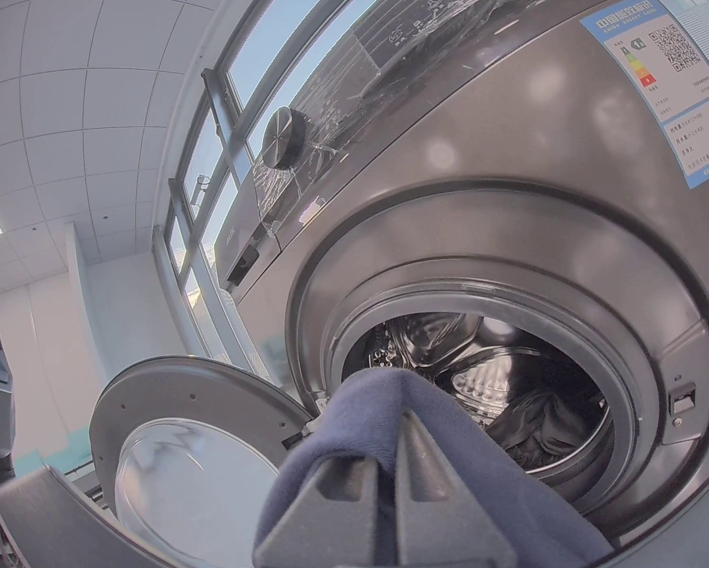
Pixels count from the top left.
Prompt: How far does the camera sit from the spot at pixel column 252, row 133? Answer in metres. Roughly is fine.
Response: 1.48

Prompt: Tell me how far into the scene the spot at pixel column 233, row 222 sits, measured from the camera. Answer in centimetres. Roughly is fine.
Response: 33

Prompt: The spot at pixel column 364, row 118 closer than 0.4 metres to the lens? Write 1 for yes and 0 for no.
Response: 1

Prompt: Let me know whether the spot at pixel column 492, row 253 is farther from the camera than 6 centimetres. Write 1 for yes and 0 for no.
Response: 1

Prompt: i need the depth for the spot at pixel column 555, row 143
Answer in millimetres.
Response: 95

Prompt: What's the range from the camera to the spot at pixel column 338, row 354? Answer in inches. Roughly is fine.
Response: 10

